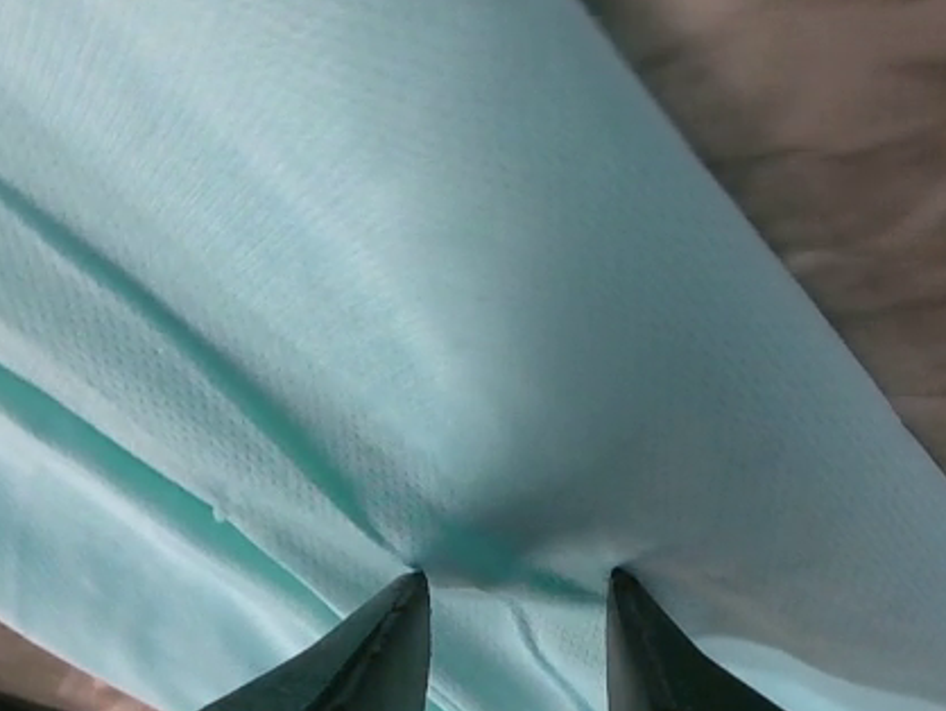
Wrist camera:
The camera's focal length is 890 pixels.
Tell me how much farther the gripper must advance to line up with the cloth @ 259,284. 12 millimeters
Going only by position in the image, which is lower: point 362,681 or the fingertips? point 362,681
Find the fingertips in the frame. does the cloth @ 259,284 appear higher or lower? higher
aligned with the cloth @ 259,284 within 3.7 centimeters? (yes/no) no
